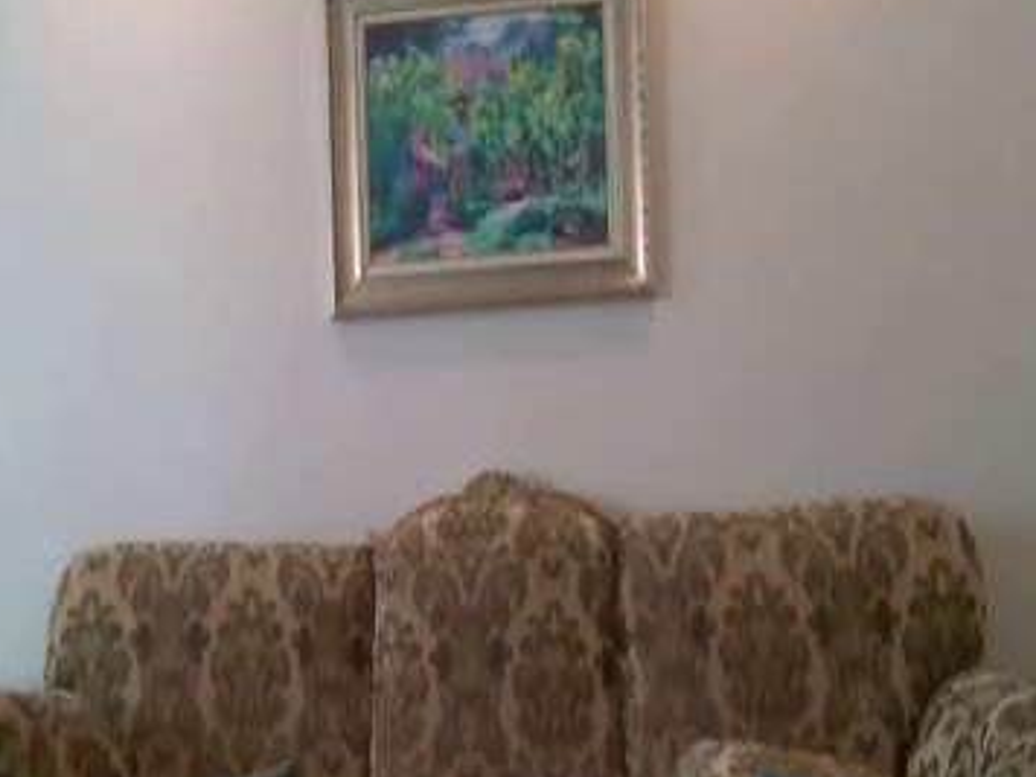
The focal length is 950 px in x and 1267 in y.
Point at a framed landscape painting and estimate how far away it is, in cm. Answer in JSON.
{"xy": [493, 135], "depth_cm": 232.8}
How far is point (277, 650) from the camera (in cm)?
203.9
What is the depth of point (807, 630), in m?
1.917
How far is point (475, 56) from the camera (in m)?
2.330
